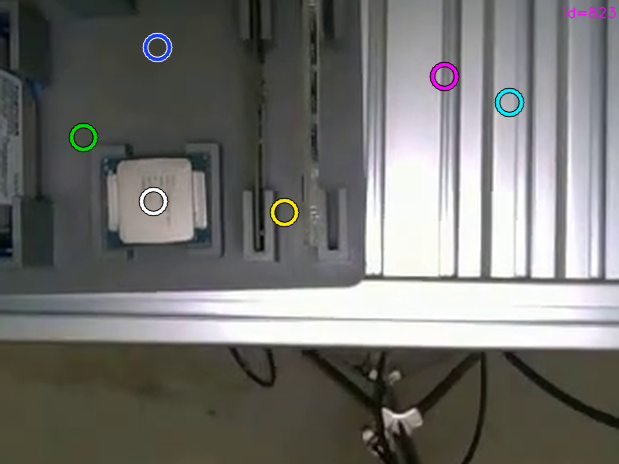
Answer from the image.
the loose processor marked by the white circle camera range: 36.9 centimeters
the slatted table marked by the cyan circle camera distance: 38.1 centimeters
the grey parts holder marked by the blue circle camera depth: 38.5 centimeters
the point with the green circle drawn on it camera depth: 38.6 centimeters
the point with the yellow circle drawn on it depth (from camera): 37.7 centimeters
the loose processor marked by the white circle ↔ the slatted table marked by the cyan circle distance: 19.2 centimeters
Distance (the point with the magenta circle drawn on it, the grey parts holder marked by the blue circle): 15.2 centimeters
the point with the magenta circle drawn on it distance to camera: 38.5 centimeters
